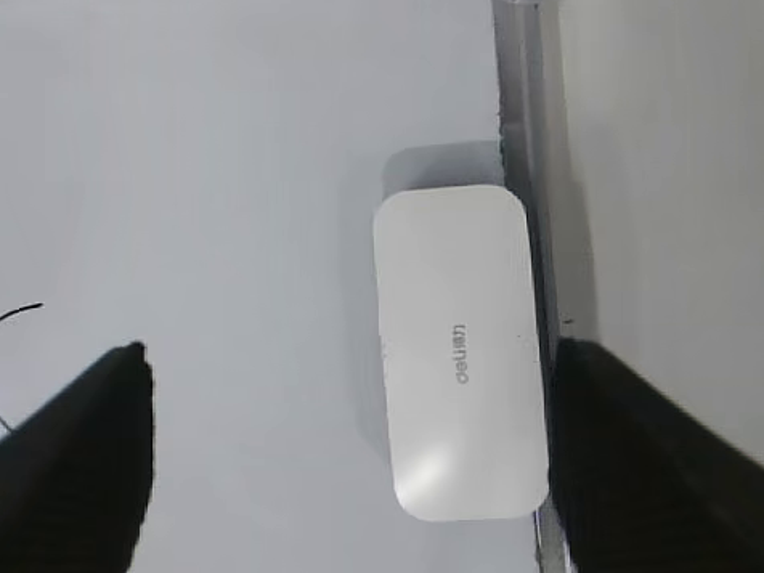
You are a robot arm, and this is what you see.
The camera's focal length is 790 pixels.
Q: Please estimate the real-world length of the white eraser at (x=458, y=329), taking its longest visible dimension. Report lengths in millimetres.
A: I'd say 132 millimetres.
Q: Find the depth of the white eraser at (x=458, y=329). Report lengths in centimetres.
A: Depth: 31.3 centimetres.
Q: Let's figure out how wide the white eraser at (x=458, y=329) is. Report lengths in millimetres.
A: Probably around 61 millimetres.
